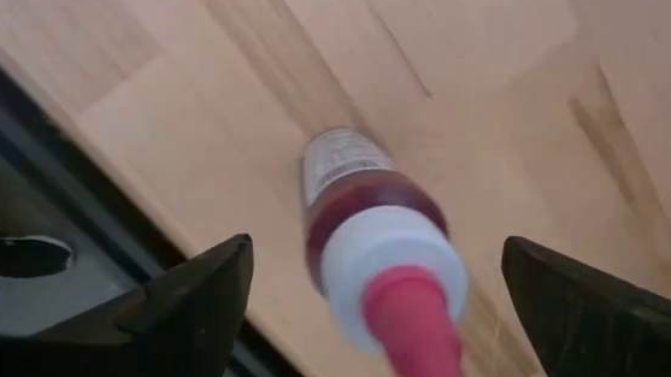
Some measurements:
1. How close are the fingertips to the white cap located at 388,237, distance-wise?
0.032 metres
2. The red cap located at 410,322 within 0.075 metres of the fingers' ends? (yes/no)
yes
